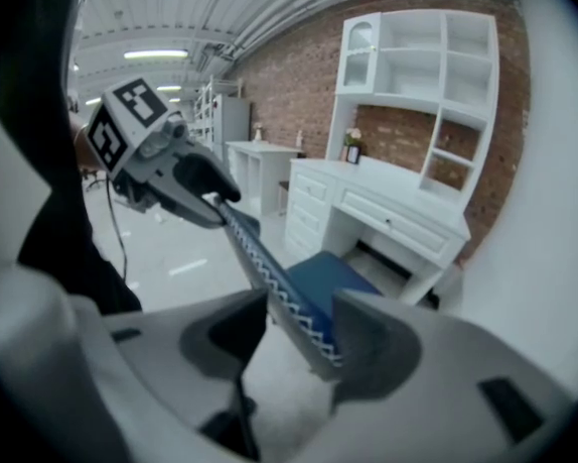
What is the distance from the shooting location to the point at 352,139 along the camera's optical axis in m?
1.027

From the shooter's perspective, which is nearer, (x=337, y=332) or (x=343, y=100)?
(x=337, y=332)

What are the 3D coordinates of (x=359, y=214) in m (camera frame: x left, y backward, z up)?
(-0.340, -0.671, 0.079)

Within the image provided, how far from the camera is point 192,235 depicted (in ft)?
4.496

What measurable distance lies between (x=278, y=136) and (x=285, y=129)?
0.601ft

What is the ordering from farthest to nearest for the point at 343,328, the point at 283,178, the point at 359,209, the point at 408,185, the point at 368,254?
the point at 283,178 > the point at 368,254 > the point at 408,185 > the point at 359,209 > the point at 343,328

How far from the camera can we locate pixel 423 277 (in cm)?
63.2

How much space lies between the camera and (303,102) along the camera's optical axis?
54.64 inches

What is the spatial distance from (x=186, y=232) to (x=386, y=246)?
193.0 cm

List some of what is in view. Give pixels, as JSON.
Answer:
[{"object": "backrest", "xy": [272, 276]}]

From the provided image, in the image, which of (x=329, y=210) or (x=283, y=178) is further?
(x=283, y=178)

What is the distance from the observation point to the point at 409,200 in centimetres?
51.6

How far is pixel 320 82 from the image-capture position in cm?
112.0

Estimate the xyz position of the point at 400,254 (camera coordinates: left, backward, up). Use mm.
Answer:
(-954, -1108, -218)

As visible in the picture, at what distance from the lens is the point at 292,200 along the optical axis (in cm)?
106.7

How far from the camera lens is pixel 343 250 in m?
1.303

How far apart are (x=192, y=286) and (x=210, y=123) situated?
9.884 feet

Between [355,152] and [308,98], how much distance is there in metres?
0.951
